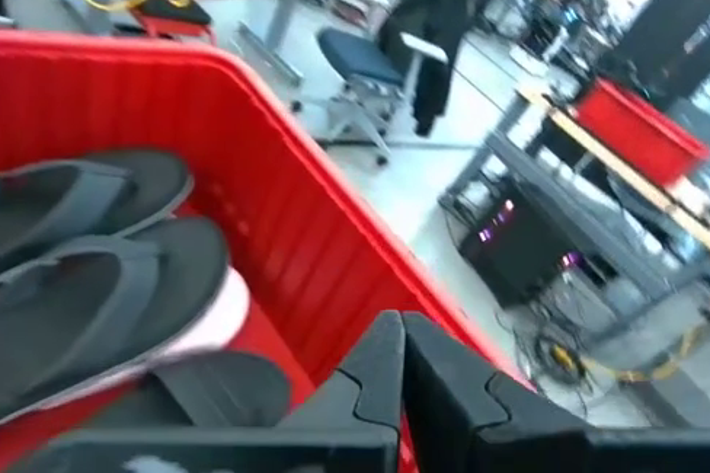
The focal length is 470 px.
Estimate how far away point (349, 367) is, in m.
0.074
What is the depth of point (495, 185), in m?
2.926
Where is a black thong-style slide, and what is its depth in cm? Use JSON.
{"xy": [54, 201], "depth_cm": 38.9}
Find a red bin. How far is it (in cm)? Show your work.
Pixel: (623, 121)
Opposite edges: (585, 96), (689, 171)
Span in the image = sqrt((689 - 585)^2 + (171 - 96)^2) = 128 px
Physical span: about 58.9 cm
Depth = focal length * physical span / span in the image = 470 * 58.9 / 128 = 216.3 cm
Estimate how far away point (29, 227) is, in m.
0.376
